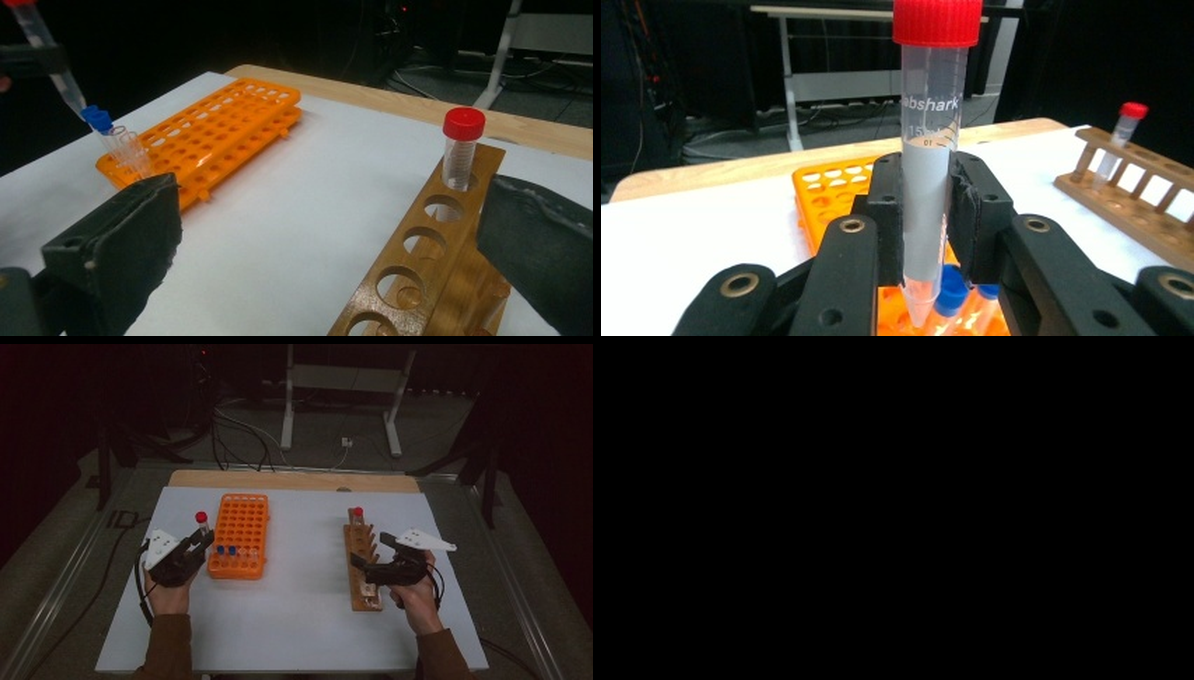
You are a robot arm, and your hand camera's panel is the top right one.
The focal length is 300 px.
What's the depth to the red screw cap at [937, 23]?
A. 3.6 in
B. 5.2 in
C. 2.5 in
C. 2.5 in
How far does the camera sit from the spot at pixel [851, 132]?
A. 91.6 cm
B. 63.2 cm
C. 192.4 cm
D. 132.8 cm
C. 192.4 cm
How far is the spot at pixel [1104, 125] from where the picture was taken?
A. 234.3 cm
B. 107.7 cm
B. 107.7 cm
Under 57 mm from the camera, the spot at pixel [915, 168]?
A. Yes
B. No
B. No
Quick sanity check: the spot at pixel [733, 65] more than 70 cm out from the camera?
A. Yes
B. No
A. Yes
